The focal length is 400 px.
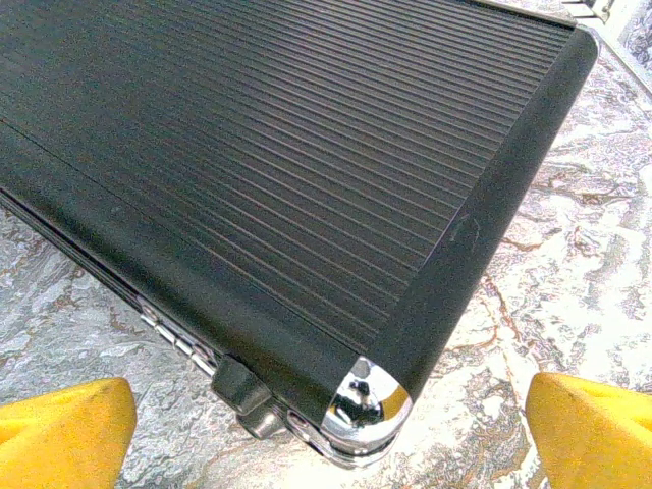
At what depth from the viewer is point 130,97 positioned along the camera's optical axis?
142 mm

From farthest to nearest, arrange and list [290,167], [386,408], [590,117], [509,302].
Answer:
1. [590,117]
2. [509,302]
3. [290,167]
4. [386,408]

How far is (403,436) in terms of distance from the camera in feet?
0.450

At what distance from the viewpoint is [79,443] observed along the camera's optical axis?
0.075 m

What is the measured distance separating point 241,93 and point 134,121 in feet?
0.125

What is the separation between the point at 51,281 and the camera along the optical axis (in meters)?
0.173

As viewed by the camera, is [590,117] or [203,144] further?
[590,117]

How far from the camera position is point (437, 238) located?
0.106 m

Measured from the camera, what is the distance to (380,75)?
0.494 feet

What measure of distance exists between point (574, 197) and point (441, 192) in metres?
0.131

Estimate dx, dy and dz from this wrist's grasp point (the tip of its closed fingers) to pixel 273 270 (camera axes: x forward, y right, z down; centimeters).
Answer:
(0.6, -1.4, -2.9)

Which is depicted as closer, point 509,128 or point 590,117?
point 509,128

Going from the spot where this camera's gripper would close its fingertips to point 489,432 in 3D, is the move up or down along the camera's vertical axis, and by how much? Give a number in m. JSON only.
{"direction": "down", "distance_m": 0.030}

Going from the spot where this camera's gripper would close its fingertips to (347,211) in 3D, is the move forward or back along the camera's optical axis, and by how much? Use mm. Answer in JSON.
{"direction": "forward", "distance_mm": 18}

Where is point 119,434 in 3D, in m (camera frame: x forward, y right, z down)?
(0.089, -0.047, 0.043)

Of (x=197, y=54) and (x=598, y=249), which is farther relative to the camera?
(x=598, y=249)

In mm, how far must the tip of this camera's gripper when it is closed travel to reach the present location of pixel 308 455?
55

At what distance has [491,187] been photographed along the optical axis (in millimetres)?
119

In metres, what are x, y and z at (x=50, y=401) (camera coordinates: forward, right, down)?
(0.078, -0.055, 0.031)

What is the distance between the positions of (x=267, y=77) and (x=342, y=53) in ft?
0.112

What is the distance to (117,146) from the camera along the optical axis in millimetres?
127

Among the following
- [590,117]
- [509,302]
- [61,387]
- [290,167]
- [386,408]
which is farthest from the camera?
[590,117]

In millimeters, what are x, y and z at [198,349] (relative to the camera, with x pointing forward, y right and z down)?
(110, -36, 29)

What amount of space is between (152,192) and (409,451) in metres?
0.118

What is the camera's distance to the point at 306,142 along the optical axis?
5.04 inches

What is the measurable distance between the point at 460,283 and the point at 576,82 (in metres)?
0.114

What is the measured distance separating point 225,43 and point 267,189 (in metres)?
0.088
